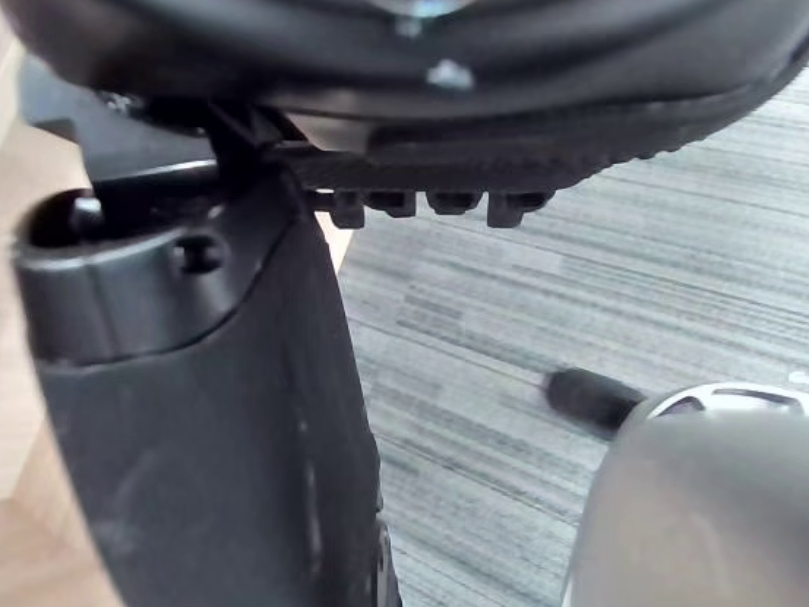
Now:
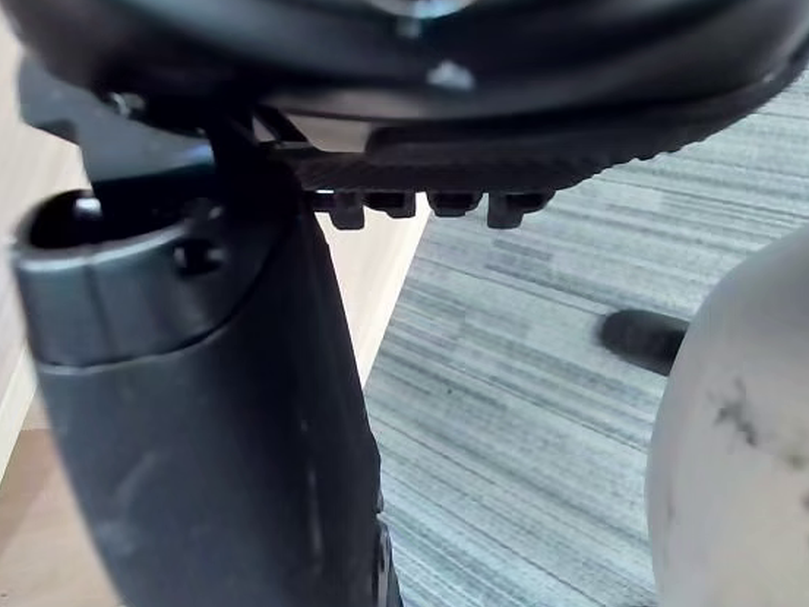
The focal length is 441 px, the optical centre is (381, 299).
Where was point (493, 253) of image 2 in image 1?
[405, 309]
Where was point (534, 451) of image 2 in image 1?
[446, 516]
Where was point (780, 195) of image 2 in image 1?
[664, 263]
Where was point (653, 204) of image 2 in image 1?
[552, 266]
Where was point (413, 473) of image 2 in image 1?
hidden
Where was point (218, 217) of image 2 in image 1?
on the gripper
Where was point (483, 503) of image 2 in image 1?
[396, 574]
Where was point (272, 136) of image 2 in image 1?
on the gripper
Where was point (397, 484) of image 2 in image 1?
hidden
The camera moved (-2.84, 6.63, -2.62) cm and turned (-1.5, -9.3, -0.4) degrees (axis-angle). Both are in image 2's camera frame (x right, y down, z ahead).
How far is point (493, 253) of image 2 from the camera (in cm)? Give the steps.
Same point in image 1: (405, 309)
Lens distortion: small
Without the rotation = (405, 309) rotated by (1.5, 9.3, 0.4) degrees = (478, 298)
Shift in y = 298 - 253 = 45 px
Pixels from centre = 298 - 299 = -1 px
Depth = (focal length * move down - pixels from centre * move ahead) / shift = (441 * 6.63 - (-1) * (-2.62)) / 45 = (2923.83 - 2.62) / 45 = 2921.21 / 45 = 64.9 cm
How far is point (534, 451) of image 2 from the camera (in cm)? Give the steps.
Same point in image 1: (446, 516)
Lens distortion: small
Without the rotation = (446, 516) rotated by (1.5, 9.3, 0.4) degrees = (519, 510)
Shift in y = 510 - 451 = 59 px
Pixels from centre = 510 - 299 = 211 px
Depth = (focal length * move down - pixels from centre * move ahead) / shift = (441 * 6.63 - 211 * (-2.62)) / 59 = (2923.83 - (-552.82)) / 59 = 3476.65 / 59 = 58.9 cm
